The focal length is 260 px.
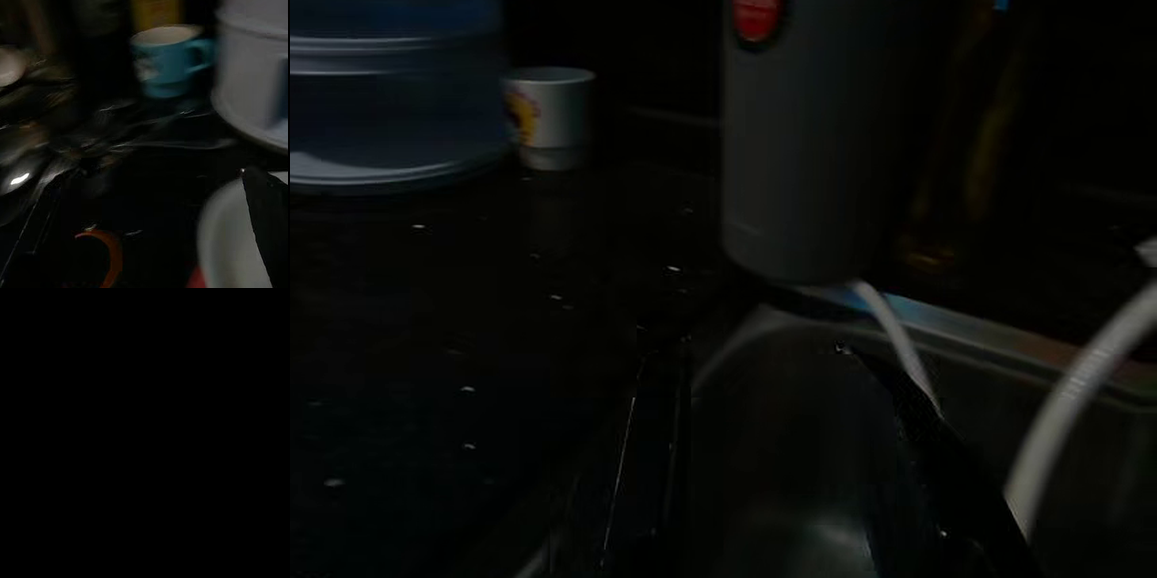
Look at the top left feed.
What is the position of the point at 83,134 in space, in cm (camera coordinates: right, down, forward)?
(-7.3, -1.2, 31.4)

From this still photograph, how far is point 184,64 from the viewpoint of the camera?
351 millimetres

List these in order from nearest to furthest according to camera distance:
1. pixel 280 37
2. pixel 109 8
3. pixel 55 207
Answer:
pixel 55 207 < pixel 280 37 < pixel 109 8

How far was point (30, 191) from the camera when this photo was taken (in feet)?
0.843

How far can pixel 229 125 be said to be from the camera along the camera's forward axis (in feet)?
0.990

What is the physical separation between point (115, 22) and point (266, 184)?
370 millimetres

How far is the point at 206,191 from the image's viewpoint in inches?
9.40

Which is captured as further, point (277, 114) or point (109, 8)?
point (109, 8)

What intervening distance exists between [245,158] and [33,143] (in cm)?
23.0

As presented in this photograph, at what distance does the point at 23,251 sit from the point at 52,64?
1.301 feet

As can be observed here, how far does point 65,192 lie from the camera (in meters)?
0.082

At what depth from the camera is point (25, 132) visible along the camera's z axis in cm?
29.6

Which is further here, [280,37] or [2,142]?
[2,142]

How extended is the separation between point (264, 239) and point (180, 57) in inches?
11.76

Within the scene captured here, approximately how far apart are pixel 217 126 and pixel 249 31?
11.2 centimetres

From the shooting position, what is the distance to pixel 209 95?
1.188ft

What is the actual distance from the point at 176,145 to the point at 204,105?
8.7 centimetres

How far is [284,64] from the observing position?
22.1 centimetres

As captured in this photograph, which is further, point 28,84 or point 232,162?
point 28,84

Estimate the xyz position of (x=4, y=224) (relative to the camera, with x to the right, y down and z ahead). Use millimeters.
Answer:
(-125, 72, 232)

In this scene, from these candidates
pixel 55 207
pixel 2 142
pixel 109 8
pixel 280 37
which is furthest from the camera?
pixel 109 8

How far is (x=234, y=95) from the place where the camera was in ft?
0.955

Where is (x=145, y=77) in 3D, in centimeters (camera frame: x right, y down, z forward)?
(0.2, -9.6, 37.8)
